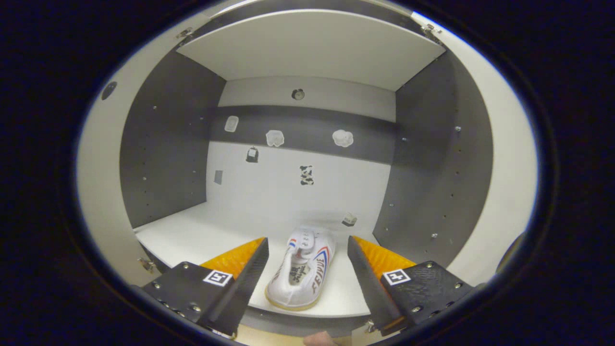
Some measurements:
**Judging from the image, how far is pixel (307, 255) from pixel (362, 193) (metres)? Answer in JSON.**
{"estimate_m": 0.227}

**Tell me how far into the scene pixel (303, 60) sits, measured from the camera. Measure in metres. Answer in JSON.**
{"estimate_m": 0.255}

**What's the distance to pixel (240, 69) from the camera position (metres)? Answer in JSON.**
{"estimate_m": 0.287}

**farther from camera: pixel (188, 143) than pixel (396, 250)? Answer in JSON.**
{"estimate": true}

**How much larger is the depth of pixel (247, 118) than that of pixel (307, 255) (metres)? Answer in JSON.**
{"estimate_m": 0.156}

